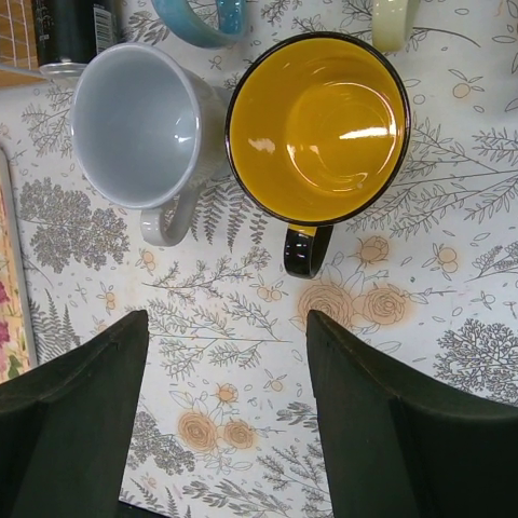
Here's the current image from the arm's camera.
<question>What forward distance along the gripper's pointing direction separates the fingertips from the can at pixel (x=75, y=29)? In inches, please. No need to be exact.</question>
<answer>For the fingertips to be even with the can at pixel (x=75, y=29), the arm must advance 9 in.</answer>
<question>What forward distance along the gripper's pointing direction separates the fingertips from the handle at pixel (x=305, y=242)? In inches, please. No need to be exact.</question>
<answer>For the fingertips to be even with the handle at pixel (x=305, y=242), the arm must advance 3 in.</answer>
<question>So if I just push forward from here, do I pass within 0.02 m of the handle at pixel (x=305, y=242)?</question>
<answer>no</answer>
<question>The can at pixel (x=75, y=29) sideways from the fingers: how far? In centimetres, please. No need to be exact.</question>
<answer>Measured left/right from the fingertips, the can at pixel (x=75, y=29) sits 10 cm to the left.</answer>
